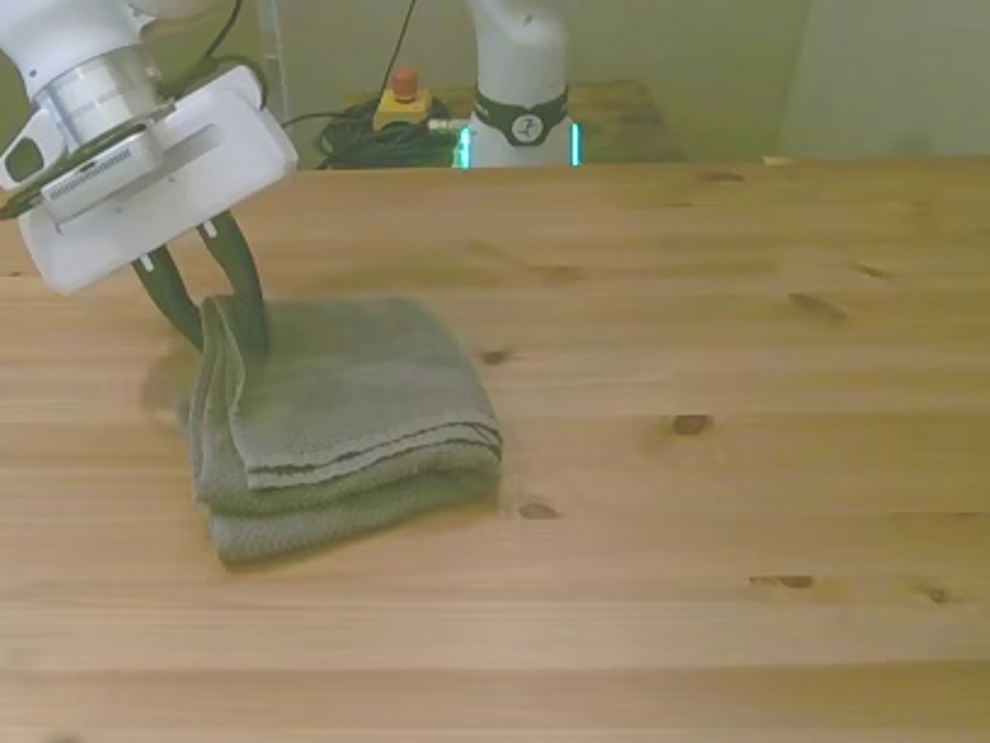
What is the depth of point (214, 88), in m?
0.62
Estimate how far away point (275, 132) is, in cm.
63.6
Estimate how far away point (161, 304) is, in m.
0.67
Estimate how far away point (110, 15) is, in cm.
63.2
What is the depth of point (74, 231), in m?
0.66
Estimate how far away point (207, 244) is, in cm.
65.1
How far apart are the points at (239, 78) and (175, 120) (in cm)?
5.0
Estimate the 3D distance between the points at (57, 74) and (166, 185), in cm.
9.9
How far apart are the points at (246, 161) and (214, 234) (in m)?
0.06
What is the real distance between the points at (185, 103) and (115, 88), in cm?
4.5
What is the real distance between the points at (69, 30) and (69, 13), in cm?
1.1
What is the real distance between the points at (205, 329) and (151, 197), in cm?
10.2
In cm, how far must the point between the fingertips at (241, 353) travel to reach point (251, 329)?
2.7
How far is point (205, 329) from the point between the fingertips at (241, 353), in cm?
3.1
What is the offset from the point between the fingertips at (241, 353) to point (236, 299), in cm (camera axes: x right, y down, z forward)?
-0.1, -3.9, -1.9
